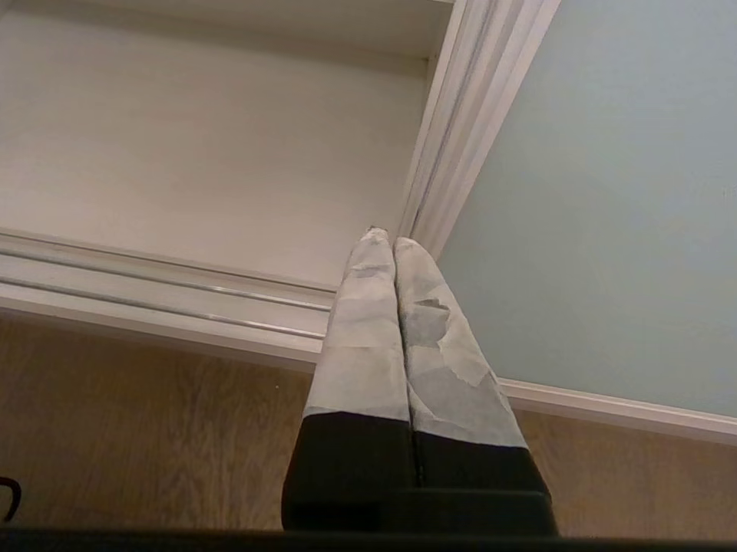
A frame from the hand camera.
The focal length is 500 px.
Q1. I need the actual distance from the surface at (711, 320) to the surface at (232, 264), not the on-screen one. Report lengths in cm.
A1. 56.5 cm

Q2. Where along the depth axis is the surface at (254, 359), counting from the camera, in cm?
A2. 71.2 cm

Q3. Depth check: is the surface at (672, 336) in front of the surface at (383, 86) from the camera's point of view?
A3. Yes

Q4. How far from the camera would you say the surface at (711, 320) is, in cm?
A4. 46.2 cm

Q5. Work out whether the surface at (282, 448) or the surface at (213, 77) is the more distant one.
A5. The surface at (213, 77)

Q6. distance from camera to the surface at (232, 264), in cm?
A6. 70.1 cm

Q7. Not the pixel distance, the real one: how far is the surface at (383, 86) from the surface at (672, 336), in cm?
A7. 60.6 cm

